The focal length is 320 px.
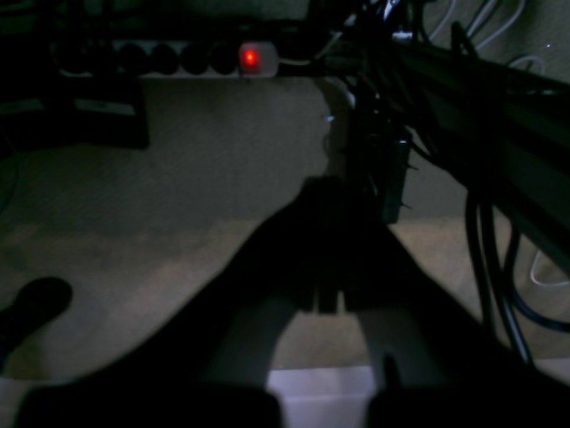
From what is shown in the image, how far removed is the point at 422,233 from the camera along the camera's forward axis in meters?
0.766

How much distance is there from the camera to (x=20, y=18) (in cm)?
51.5

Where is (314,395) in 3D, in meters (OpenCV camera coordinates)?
(0.091, 0.534, 0.937)

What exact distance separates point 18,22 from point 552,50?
0.861 meters

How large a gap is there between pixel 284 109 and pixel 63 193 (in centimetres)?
48.8

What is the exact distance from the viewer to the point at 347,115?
58.9cm

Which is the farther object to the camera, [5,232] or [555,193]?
[5,232]

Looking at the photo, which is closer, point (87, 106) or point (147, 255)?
point (87, 106)

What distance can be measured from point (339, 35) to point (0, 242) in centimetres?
84.4

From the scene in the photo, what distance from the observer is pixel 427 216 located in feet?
2.428

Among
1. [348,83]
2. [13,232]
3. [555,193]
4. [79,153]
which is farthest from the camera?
[13,232]

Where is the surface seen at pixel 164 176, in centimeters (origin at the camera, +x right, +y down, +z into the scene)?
(-23.8, -7.5, 68.4)

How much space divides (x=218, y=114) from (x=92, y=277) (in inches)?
20.95

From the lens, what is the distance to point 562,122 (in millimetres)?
124

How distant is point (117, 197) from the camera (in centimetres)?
71.6

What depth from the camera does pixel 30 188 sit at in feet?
2.333

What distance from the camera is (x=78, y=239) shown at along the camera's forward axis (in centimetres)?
78.0
